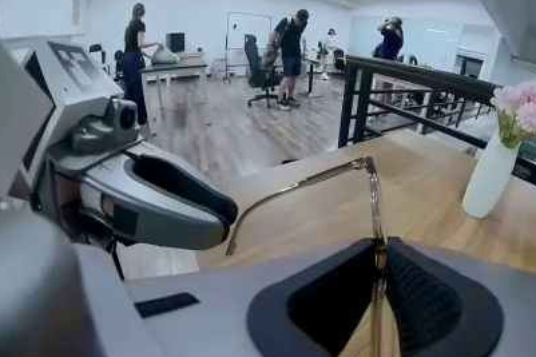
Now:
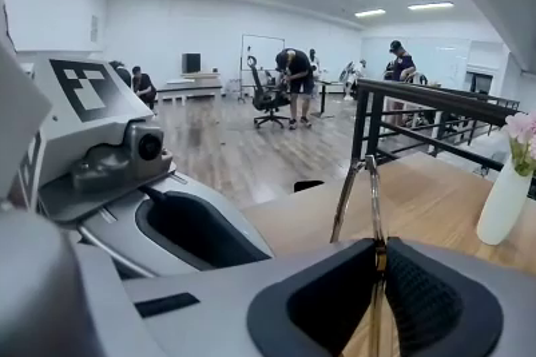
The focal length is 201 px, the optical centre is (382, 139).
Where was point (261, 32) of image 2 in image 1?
[247, 10]
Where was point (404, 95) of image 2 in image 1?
[392, 72]
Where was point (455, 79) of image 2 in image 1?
[445, 62]
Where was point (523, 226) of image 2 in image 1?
[508, 201]
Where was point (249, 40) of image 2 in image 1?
[234, 18]
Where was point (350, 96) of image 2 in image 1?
[339, 77]
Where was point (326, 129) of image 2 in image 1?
[314, 108]
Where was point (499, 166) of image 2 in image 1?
[486, 143]
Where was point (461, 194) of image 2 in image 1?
[448, 170]
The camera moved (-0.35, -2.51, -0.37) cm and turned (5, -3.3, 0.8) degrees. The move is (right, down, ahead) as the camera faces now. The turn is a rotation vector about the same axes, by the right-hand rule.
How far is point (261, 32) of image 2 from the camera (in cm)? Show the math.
Same point in image 1: (247, 10)
Lens distortion: too large to triangulate
Estimated depth ~ 445.5 cm
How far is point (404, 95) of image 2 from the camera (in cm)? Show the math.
Same point in image 1: (392, 72)
Lens distortion: small
Corrected for the turn = (392, 72) rotated by (-5, 3.3, -0.8) degrees = (402, 91)
Disparity in y = 91 - 95 = -4 px, too small to triangulate
Estimated depth ~ 100.3 cm
